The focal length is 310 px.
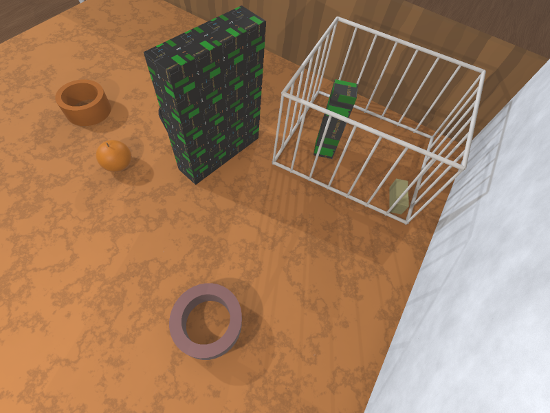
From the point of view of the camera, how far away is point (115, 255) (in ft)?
1.889

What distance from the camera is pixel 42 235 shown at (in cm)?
58.1

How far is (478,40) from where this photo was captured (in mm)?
658

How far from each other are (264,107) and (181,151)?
0.296m

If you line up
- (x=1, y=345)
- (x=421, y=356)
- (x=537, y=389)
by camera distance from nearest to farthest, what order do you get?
(x=537, y=389) < (x=421, y=356) < (x=1, y=345)

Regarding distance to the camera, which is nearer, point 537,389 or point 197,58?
point 537,389

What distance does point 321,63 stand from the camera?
717 mm

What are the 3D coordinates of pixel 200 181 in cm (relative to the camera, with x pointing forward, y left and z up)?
(67.0, 16.1, 5.4)

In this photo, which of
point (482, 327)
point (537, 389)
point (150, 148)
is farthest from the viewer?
point (150, 148)

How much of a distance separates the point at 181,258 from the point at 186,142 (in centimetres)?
21.5

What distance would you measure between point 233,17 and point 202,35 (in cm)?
6.9

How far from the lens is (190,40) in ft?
1.508

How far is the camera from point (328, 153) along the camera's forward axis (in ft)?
2.365

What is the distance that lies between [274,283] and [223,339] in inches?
5.52

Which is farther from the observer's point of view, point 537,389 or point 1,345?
point 1,345

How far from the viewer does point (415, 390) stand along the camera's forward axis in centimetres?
38.4

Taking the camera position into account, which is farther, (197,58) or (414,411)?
(197,58)

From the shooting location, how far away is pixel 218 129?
0.598 metres

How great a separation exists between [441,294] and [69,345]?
0.588 m

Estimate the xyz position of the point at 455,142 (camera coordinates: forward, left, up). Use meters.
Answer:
(0.801, -0.467, 0.166)

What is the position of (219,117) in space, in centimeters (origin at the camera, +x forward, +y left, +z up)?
(57.4, 10.3, 16.5)

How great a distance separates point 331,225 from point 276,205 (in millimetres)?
124

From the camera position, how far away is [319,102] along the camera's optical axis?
0.827m
